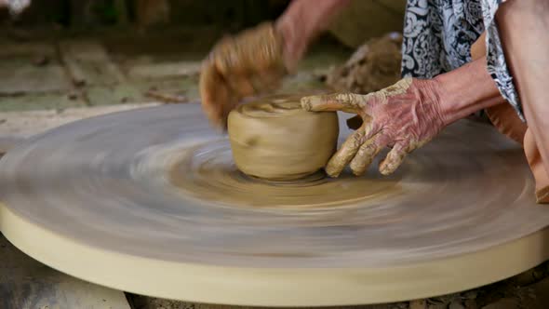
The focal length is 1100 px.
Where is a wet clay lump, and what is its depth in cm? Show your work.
Location: (281, 139)
Edges: (229, 136), (336, 141)
Size in the image = sqrt((336 - 229)^2 + (141 - 136)^2) = 107 px
Real size: about 14.5 cm
Depth = focal length * real size / size in the image = 1100 * 14.5 / 107 = 149.1 cm
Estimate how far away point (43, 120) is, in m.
2.199
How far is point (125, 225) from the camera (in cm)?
135.1
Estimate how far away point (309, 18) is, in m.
1.626
